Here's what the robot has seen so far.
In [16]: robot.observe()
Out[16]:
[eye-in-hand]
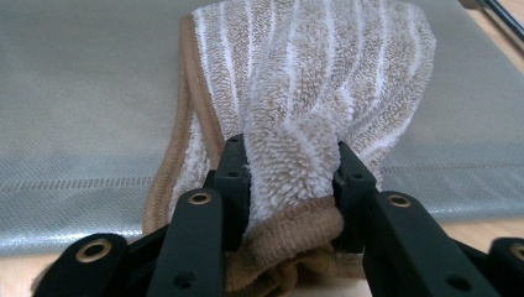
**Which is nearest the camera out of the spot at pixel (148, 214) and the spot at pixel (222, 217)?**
The spot at pixel (222, 217)

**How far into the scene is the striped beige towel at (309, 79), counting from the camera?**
0.099 metres

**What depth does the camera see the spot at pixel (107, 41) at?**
0.167 metres

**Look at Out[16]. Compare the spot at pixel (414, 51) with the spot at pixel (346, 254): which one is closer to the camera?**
The spot at pixel (346, 254)

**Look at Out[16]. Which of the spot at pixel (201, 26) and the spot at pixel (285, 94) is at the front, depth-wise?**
The spot at pixel (285, 94)

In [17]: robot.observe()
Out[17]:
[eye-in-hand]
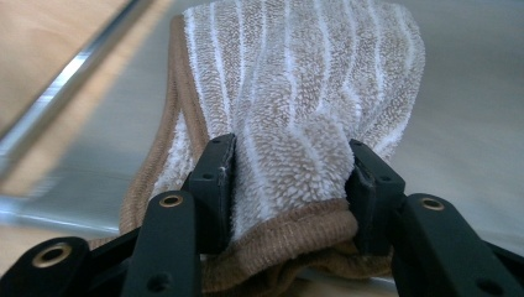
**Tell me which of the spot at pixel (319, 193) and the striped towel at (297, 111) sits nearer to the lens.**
The spot at pixel (319, 193)

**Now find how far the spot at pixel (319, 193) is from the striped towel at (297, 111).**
0.033 metres

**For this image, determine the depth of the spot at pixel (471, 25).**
0.210 metres

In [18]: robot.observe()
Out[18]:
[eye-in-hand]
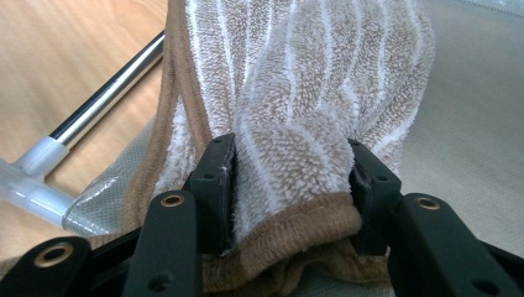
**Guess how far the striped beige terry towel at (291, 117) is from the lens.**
0.094 metres

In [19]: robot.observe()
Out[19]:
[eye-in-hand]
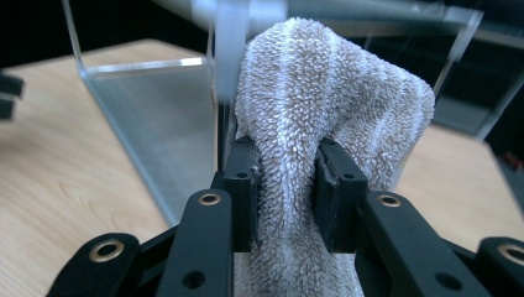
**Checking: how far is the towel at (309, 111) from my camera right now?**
0.090 metres

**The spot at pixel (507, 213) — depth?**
0.333 metres

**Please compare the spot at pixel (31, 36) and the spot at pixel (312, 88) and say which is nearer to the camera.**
The spot at pixel (312, 88)

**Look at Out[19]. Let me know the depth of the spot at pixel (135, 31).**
1.435 metres

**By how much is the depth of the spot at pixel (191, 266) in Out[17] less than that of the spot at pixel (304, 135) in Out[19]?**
0.041 metres

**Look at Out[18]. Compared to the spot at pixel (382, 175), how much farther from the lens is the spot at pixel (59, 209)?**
0.020 metres

